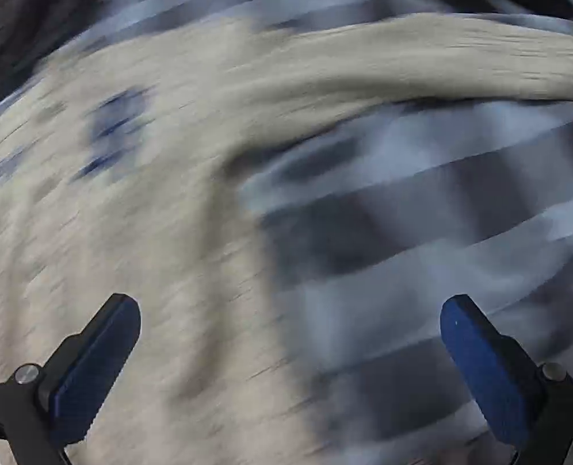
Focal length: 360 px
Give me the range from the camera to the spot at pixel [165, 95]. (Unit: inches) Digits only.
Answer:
15.8
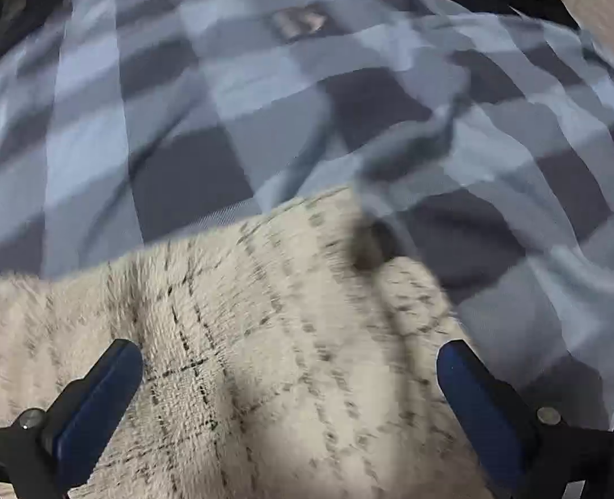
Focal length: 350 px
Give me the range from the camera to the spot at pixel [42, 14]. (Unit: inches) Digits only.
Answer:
13.9
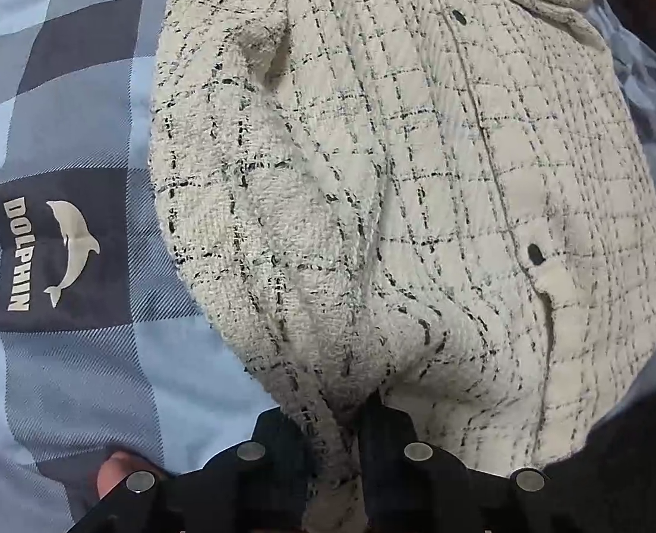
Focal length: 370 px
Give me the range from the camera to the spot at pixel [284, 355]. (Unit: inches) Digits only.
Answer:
3.8
